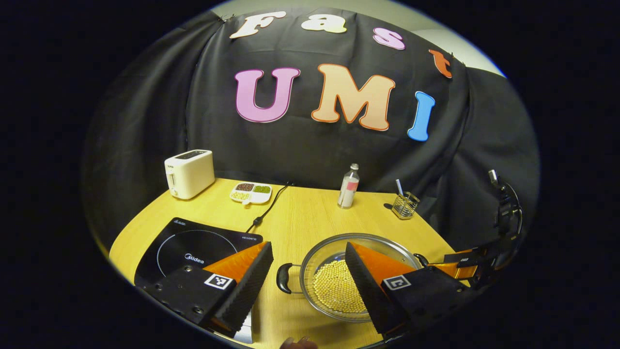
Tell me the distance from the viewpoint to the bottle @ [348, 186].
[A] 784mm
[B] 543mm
B
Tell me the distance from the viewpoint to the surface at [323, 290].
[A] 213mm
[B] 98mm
A
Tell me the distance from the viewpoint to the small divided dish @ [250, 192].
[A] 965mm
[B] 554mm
B
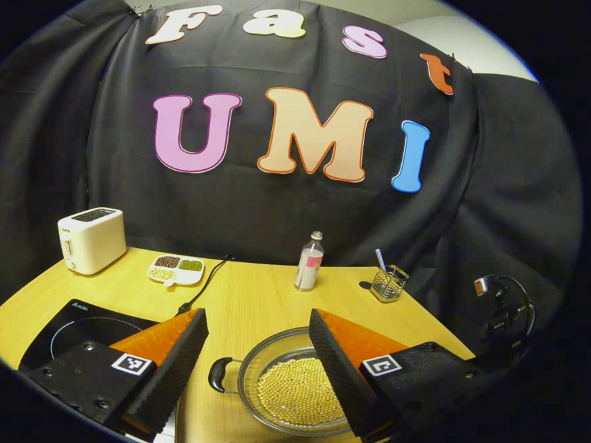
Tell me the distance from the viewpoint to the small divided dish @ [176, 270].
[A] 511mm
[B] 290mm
A
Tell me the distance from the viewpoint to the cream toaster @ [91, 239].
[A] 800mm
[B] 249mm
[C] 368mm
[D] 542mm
C
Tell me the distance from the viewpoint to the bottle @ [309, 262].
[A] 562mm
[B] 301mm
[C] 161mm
A
